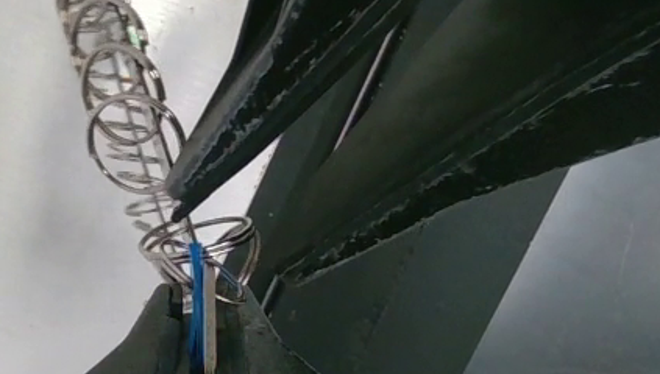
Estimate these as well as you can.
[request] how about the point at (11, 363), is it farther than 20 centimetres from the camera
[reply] Yes.
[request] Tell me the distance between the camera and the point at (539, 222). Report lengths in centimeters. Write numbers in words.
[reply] Forty-two centimetres.
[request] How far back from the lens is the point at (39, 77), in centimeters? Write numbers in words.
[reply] Thirty-two centimetres.
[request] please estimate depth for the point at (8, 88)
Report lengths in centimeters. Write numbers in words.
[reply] Thirty-two centimetres.
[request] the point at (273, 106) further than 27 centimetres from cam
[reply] No.
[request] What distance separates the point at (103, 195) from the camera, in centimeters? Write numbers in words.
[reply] Thirty-four centimetres.
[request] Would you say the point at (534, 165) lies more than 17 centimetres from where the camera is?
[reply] No.
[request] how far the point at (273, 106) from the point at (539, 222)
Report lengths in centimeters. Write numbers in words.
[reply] Thirty-four centimetres.
